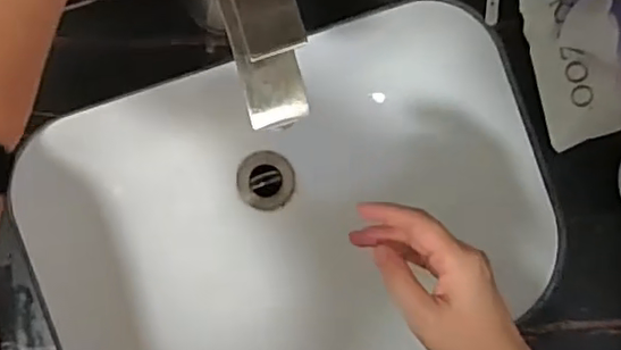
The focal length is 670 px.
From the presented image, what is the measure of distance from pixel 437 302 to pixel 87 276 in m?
0.332

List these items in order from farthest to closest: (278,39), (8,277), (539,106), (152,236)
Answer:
(152,236) → (539,106) → (8,277) → (278,39)

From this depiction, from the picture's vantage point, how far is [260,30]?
1.201 feet

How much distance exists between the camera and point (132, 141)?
2.114 ft

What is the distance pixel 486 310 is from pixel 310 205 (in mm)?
298

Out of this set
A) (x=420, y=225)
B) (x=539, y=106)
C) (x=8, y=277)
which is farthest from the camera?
(x=539, y=106)

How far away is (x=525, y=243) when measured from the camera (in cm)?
62.4

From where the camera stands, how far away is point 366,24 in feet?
2.192

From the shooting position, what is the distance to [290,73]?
1.355ft

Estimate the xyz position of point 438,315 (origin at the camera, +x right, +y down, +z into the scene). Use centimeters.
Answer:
(8.4, 9.2, 44.3)

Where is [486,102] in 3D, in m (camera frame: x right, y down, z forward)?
(0.163, -0.067, 0.633)

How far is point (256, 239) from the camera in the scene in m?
0.702

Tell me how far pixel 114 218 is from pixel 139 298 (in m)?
0.080

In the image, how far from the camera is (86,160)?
0.615 meters

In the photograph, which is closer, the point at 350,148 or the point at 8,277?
the point at 8,277

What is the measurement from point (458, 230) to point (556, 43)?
0.657 ft

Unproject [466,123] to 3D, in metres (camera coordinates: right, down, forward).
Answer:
(0.148, -0.049, 0.648)

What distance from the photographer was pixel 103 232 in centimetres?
62.5

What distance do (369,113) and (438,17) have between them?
115 mm

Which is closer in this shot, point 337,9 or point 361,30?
point 337,9

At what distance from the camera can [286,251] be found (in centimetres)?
71.0

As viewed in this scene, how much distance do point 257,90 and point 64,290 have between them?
0.304m

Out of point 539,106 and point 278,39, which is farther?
point 539,106
